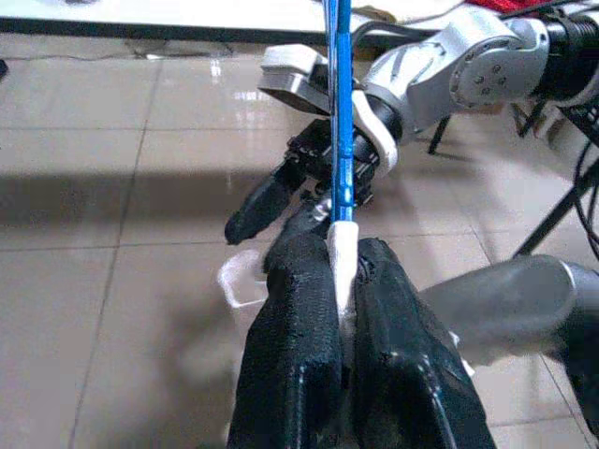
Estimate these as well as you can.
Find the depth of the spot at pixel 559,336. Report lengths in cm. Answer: Roughly 37.1 centimeters
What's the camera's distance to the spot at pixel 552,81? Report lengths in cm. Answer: Roughly 27.7 centimeters
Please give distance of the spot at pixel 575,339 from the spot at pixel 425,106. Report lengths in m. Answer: Roughly 0.282 meters
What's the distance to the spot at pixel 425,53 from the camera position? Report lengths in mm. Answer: Roughly 268 millimeters
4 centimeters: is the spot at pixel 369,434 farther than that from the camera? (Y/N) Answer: Y
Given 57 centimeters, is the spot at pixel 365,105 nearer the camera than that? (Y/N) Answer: Y
